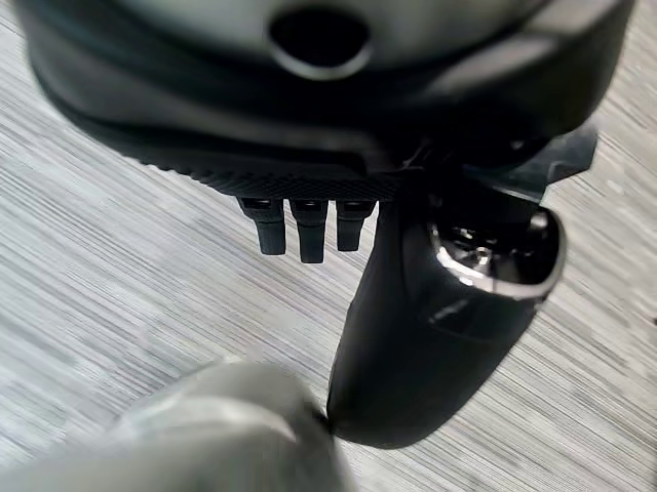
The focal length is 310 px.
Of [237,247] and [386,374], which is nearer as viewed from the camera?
[386,374]

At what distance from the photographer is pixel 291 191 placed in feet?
0.26

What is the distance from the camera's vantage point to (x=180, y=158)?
66 mm

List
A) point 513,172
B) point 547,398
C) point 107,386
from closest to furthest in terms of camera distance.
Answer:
1. point 513,172
2. point 107,386
3. point 547,398

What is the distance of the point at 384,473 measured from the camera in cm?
49.8

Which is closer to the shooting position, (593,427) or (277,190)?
(277,190)

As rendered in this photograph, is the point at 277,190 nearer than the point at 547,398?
Yes

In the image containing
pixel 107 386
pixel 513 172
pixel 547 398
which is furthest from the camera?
pixel 547 398

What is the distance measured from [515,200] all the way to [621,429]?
86.1 centimetres

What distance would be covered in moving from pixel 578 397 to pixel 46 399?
89.7cm

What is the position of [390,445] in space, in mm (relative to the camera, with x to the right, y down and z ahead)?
(12, 49, 82)

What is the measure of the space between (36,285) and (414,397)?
0.57 metres

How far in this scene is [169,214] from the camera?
47.8cm

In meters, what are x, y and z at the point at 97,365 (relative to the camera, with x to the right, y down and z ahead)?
(-0.336, 0.146, 0.425)

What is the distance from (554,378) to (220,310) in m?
0.65

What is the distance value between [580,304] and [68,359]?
0.93m

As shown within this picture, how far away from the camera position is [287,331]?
494 millimetres

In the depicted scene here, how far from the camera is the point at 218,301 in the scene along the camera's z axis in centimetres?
47.7

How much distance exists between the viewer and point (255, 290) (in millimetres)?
491

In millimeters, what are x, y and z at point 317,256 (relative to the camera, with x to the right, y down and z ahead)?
(-15, -1, 186)

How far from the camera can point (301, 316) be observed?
502 mm

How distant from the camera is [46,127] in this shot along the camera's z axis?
458mm

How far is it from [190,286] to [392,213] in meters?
0.47
